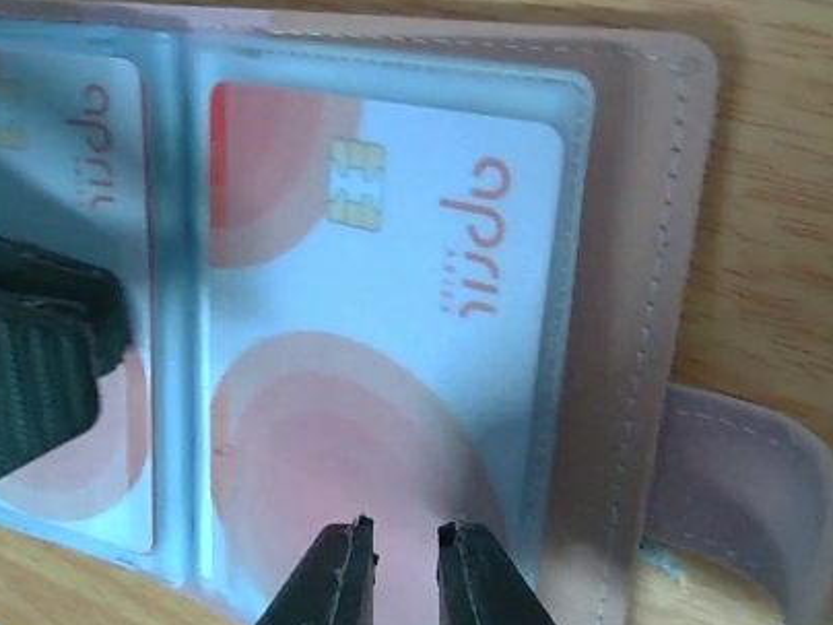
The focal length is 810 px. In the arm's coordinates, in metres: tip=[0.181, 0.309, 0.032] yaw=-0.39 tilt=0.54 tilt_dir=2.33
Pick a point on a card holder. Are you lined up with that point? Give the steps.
Card holder: at (394, 238)
Spot straight below the gripper: (465, 504)
Offset right in the image ≈ -0.010 m
Offset up in the image ≈ 0.036 m
Image right, in the arm's axes = (cos(yaw), sin(yaw)) = (cos(-0.39), sin(-0.39)) = (0.925, -0.380)
Image up, in the arm's axes = (-sin(yaw), cos(yaw)) = (0.380, 0.925)
Move = offset right × image right + offset up × image up = -0.010 × (0.925, -0.380) + 0.036 × (0.380, 0.925) = (0.004, 0.037) m
New position = tip + move = (0.181, 0.309) + (0.004, 0.037) = (0.185, 0.346) m
Length of the move = √(0.004² + 0.037²) = 0.037 m
Lined up (within 0.02 m)? 0.037 ≥ 0.02, so no
